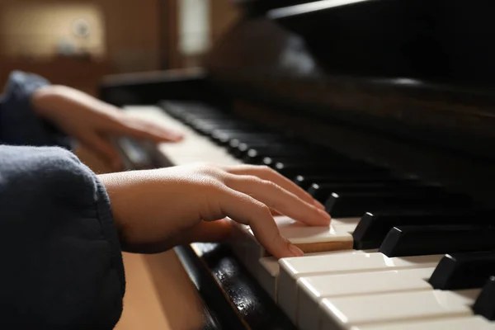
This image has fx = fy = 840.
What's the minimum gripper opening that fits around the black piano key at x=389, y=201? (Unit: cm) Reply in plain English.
A gripper closing on the black piano key at x=389, y=201 needs an opening of about 1.1 cm.
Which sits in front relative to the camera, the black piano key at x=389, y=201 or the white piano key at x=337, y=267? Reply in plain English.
In the depth comparison of the black piano key at x=389, y=201 and the white piano key at x=337, y=267, the closer one is the white piano key.
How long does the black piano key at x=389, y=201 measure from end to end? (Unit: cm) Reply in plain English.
The object referred to as the black piano key at x=389, y=201 is roughly 9.1 cm long.
